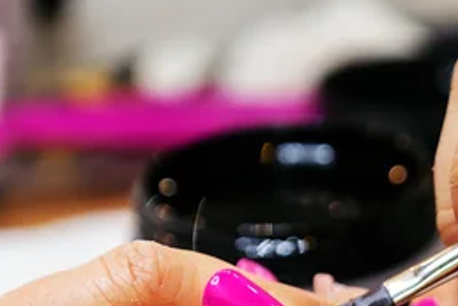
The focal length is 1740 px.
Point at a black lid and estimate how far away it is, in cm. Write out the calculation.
Pixel: (294, 200)
Edge pixels: (135, 197), (432, 200)
Apparent size = √((432 - 135)² + (200 - 197)²) = 297 px
True size ≈ 6.8 cm
Depth = focal length × true size / apparent size = 1740 × 6.8 / 297 = 39.8 cm
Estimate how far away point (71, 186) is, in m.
0.482
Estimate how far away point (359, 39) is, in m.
0.548
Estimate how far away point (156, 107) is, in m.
0.505
